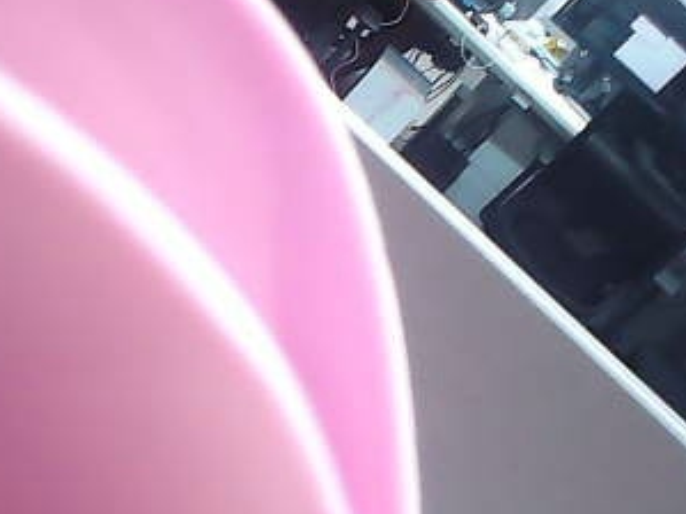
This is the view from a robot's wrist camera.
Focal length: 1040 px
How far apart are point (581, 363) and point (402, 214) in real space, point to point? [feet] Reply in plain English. Just about 0.4 ft.
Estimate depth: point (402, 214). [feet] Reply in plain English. I'd estimate 1.6 ft.
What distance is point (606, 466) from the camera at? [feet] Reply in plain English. Roughly 1.7 ft from the viewpoint.
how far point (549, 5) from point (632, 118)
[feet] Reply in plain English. About 2.1 ft.
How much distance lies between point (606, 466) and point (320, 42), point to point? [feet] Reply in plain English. Estimated: 7.1 ft.
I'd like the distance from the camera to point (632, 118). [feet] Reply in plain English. I'd say 8.5 ft.
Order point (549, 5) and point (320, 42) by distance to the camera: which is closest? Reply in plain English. Should be point (320, 42).
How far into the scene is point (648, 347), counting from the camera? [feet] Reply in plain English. It's roughly 8.9 ft from the lens.
